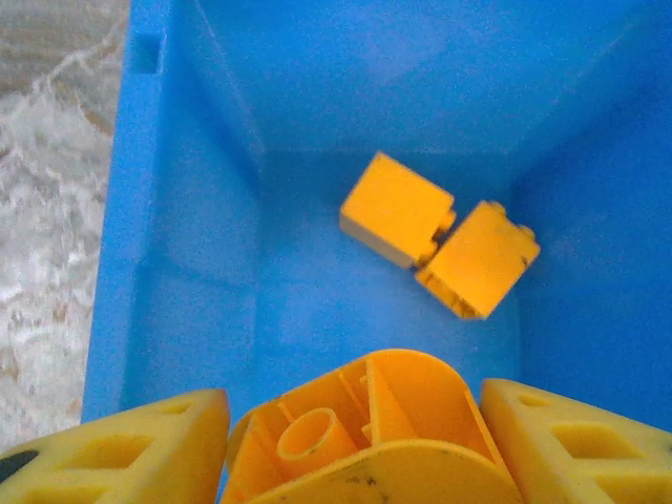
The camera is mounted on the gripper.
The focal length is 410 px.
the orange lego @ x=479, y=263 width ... 32 millimeters
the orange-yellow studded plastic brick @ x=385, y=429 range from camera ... 67 millimeters
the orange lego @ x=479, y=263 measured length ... 46 millimeters
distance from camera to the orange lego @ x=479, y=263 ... 169 millimeters
